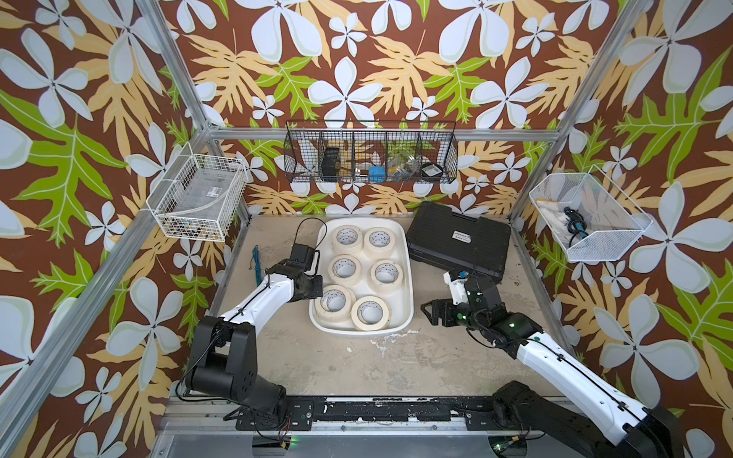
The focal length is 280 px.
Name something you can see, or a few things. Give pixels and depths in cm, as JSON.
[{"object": "black box in basket", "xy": [330, 157], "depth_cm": 101.8}, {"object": "white wire basket", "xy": [207, 194], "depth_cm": 79.6}, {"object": "black wire basket", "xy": [325, 157], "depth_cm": 101.5}, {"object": "blue item in basket", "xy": [377, 174], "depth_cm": 96.9}]
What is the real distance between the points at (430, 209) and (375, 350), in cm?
61.9
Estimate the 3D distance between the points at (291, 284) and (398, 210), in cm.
74.9
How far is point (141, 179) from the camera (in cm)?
68.3
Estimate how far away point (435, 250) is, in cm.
102.1
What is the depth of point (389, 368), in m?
0.834
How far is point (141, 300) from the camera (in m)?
0.674
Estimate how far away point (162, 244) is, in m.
0.756
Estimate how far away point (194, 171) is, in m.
0.856
